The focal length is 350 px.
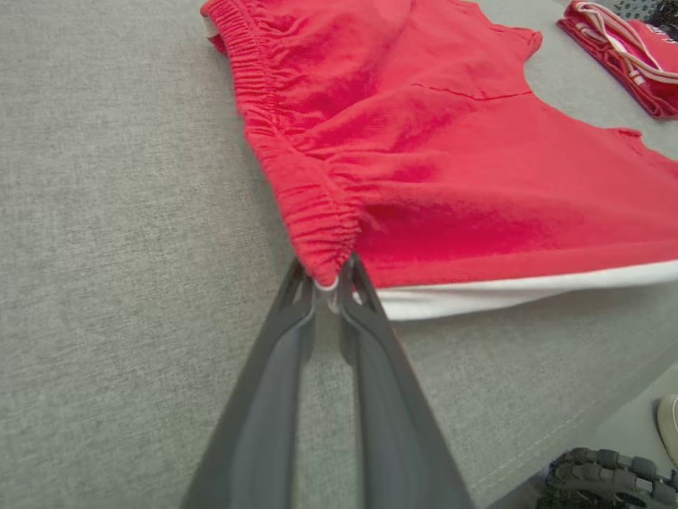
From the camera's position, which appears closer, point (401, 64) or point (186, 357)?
point (186, 357)

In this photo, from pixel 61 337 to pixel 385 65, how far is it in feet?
0.746

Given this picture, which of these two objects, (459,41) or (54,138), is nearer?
(54,138)

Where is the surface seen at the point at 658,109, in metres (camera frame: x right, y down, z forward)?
(0.326, -0.148, 0.353)

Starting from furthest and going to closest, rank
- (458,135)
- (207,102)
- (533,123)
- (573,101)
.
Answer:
(573,101) → (533,123) → (458,135) → (207,102)

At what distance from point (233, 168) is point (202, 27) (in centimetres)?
11.8

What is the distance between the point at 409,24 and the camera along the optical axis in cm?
27.3

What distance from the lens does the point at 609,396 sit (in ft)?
0.620

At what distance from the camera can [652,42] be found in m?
0.422

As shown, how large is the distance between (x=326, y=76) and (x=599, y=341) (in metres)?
0.212

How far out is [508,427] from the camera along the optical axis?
16.2cm

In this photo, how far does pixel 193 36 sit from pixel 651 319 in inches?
13.38

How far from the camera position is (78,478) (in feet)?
0.335

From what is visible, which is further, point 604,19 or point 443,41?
point 604,19

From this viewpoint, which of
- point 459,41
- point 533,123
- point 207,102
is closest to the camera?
point 207,102

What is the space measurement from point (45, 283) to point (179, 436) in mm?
75

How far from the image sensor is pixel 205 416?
0.397 ft

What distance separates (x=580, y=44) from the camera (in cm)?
40.6

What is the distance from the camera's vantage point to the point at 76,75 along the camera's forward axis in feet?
0.528

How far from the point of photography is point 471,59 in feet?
0.852

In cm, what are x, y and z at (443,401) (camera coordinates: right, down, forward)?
(4.6, 6.4, 15.5)

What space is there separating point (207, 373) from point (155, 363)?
0.019m

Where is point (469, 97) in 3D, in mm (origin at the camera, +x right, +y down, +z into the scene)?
(92, -111, 243)
